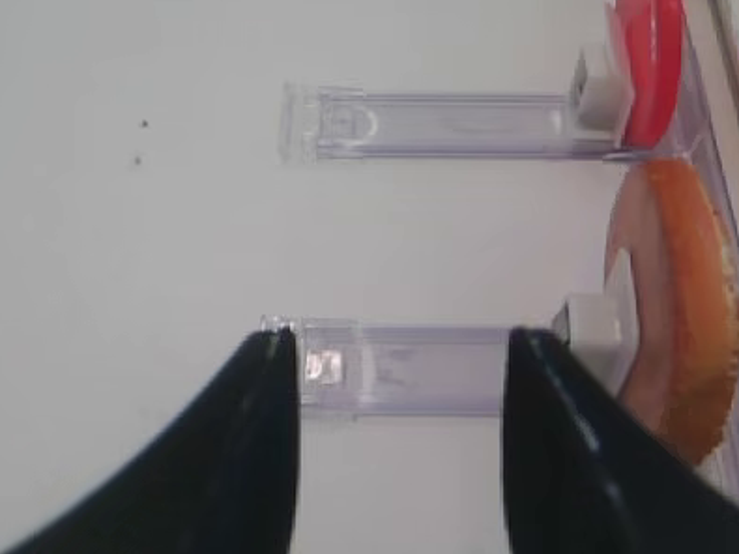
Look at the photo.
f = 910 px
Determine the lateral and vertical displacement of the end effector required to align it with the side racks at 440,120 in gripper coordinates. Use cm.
right by 2.2 / down by 6.3
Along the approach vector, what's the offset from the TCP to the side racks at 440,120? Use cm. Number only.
27.7
